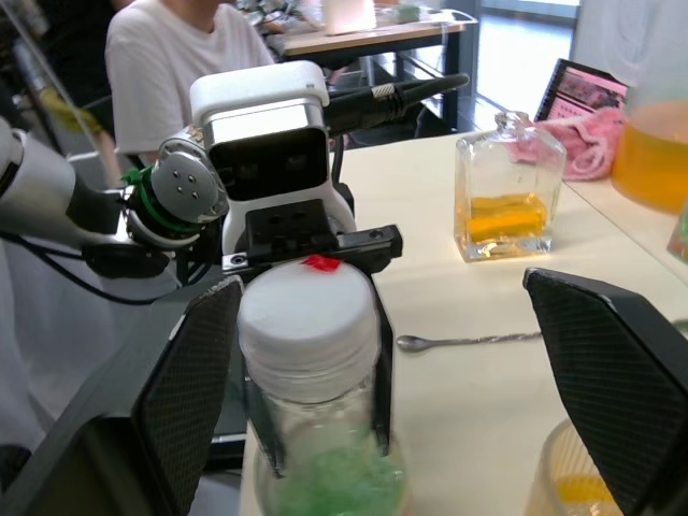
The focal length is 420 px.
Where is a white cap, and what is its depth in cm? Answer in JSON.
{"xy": [309, 327], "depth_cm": 10.3}
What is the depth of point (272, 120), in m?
0.140
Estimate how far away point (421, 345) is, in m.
0.343
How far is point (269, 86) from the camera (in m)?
0.143
